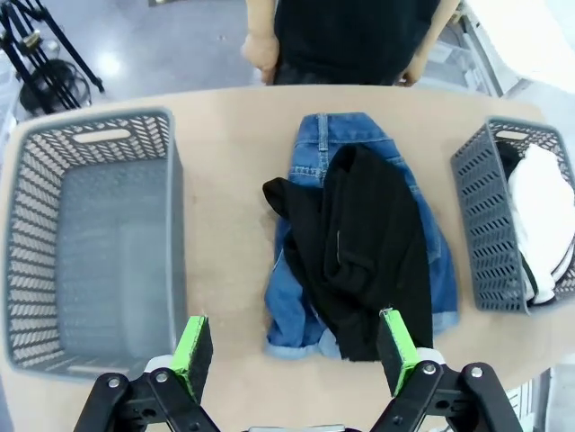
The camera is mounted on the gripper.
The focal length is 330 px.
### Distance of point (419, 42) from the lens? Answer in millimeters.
631 mm

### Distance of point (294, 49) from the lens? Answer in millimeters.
617 mm

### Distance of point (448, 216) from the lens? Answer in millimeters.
495 mm

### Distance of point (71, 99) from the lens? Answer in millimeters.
1046 mm

